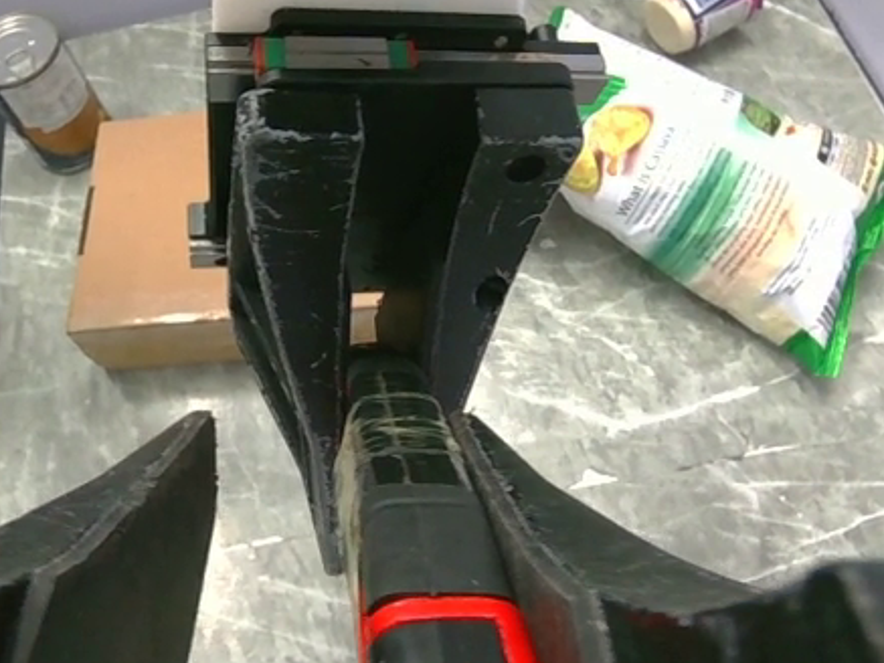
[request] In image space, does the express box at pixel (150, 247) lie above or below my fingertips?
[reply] The express box at pixel (150, 247) appears above the fingertips in the picture.
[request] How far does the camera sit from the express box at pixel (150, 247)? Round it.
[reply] That's 55 cm.
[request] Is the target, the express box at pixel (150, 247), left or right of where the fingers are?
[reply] Left, judging by the image.
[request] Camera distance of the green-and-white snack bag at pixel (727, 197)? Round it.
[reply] It's about 48 cm away.
